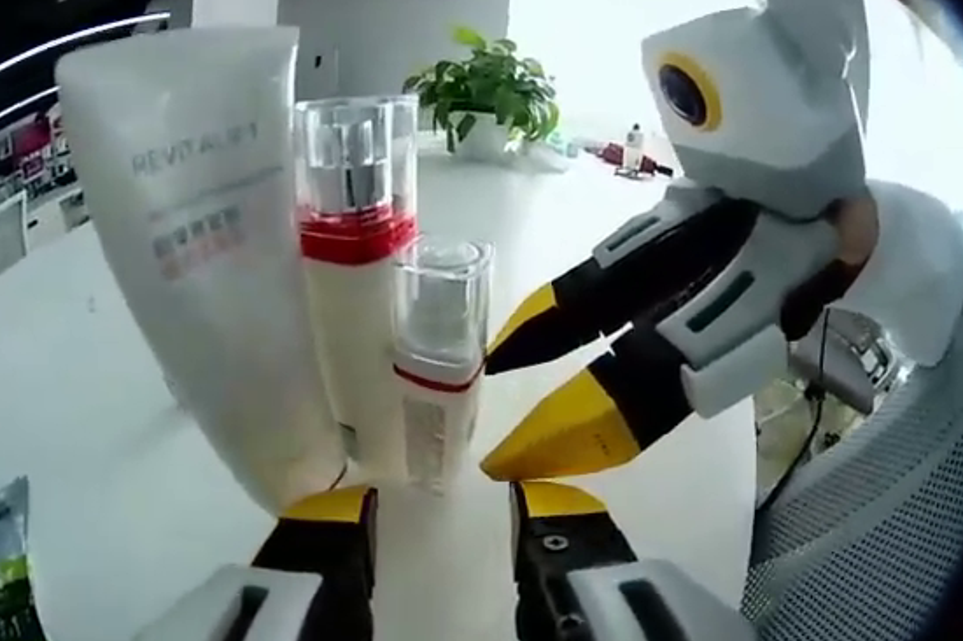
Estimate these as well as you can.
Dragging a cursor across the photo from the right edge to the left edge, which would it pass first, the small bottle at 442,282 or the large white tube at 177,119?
the small bottle
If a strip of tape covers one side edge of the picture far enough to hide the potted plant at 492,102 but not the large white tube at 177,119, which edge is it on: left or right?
right
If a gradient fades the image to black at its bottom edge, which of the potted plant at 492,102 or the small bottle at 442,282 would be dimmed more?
the small bottle
